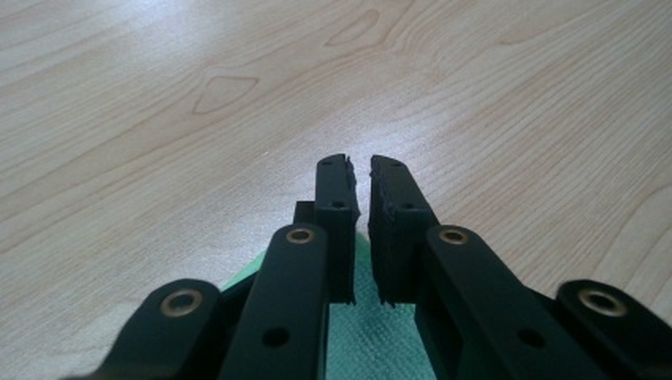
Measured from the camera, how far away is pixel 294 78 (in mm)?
151

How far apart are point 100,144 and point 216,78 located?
52 millimetres

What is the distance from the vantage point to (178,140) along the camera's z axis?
134 mm

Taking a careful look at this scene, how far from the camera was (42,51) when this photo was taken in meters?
0.141

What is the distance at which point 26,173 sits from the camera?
122 mm

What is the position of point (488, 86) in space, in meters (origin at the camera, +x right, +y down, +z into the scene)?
(0.074, -0.049, 0.163)

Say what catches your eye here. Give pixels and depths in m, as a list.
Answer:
- cloth (365, 345): 0.113 m

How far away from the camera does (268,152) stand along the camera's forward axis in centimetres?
13.6

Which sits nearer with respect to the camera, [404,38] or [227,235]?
[227,235]

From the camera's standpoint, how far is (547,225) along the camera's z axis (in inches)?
5.46

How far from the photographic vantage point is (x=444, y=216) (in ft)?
0.442

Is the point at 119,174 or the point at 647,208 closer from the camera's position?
the point at 119,174

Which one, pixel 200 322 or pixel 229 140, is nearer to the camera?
pixel 200 322

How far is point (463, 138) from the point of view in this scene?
15.0 centimetres

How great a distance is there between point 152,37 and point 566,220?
0.636 feet

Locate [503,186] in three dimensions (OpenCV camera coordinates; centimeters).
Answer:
(7.1, -0.1, 14.3)

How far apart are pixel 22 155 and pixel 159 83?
2.16 inches

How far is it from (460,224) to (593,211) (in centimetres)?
6.1
